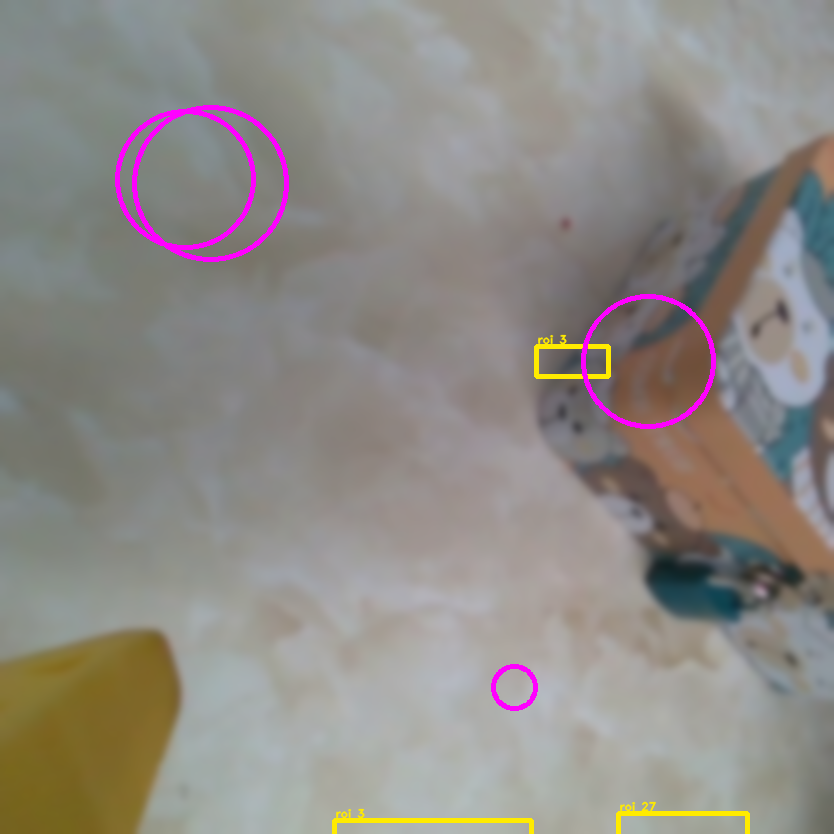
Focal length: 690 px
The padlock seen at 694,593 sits 9.1 inches from the camera.
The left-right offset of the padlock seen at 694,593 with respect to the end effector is 2.4 inches right.
